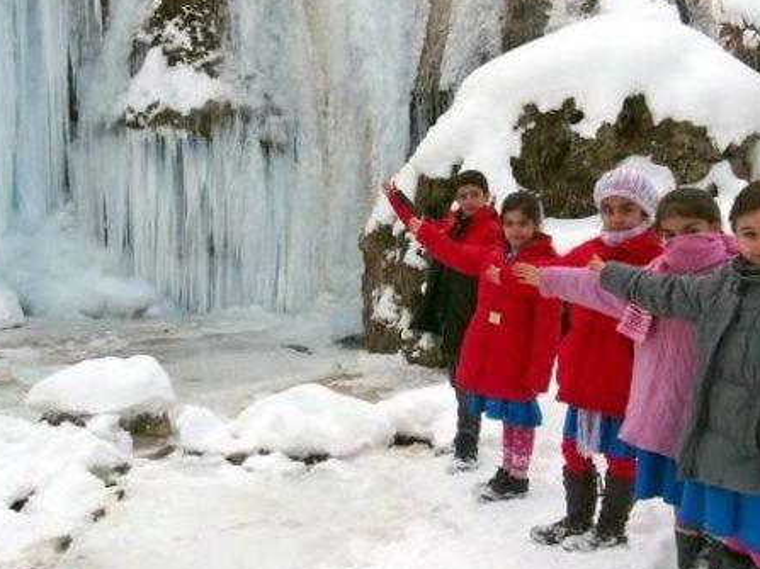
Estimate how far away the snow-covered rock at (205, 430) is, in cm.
527.7
